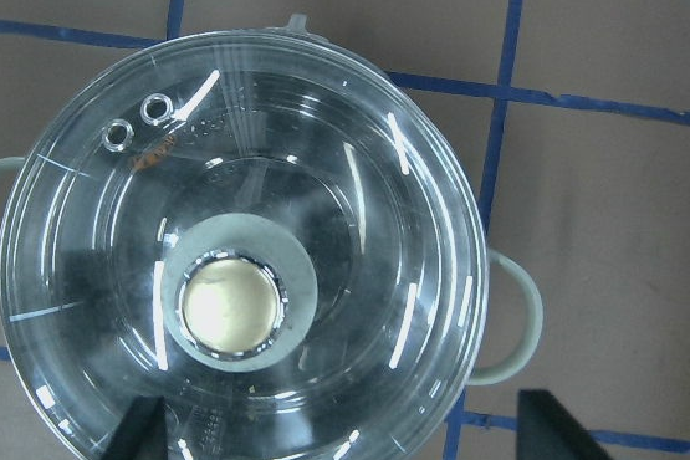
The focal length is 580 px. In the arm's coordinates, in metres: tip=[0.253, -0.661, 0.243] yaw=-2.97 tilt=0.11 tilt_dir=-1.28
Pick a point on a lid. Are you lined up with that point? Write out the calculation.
Lid: at (240, 240)
Spot straight below the gripper: (318, 278)
Error right in the image ≈ -0.033 m
Error up in the image ≈ 0.041 m
Image right, in the arm's axes = (cos(yaw), sin(yaw)) = (cos(-2.97), sin(-2.97)) = (-0.985, -0.171)
Image up, in the arm's axes = (-sin(yaw), cos(yaw)) = (0.171, -0.985)
Move = error right · image right + error up · image up = -0.033 · (-0.985, -0.171) + 0.041 · (0.171, -0.985) = (0.040, -0.035) m
Target = tip + move = (0.253, -0.661) + (0.040, -0.035) = (0.293, -0.696) m
Length of the move = √(0.040² + (-0.035)²) = 0.053 m
Lined up (within 0.02 m)? 0.053 ≥ 0.02, so no
